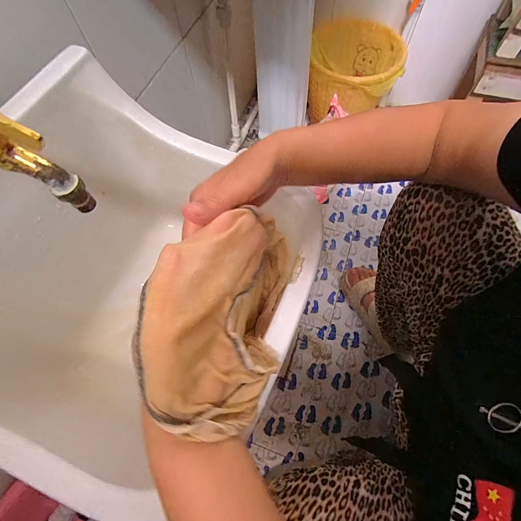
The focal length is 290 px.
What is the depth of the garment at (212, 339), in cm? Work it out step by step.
Edge pixels: (228, 210), (197, 442)
Actual size ≈ 18.5 cm
Size in the image = sqrt((228 - 197)^2 + (442 - 210)^2) = 234 px
Depth = focal length * actual size / size in the image = 290 * 18.5 / 234 = 22.9 cm
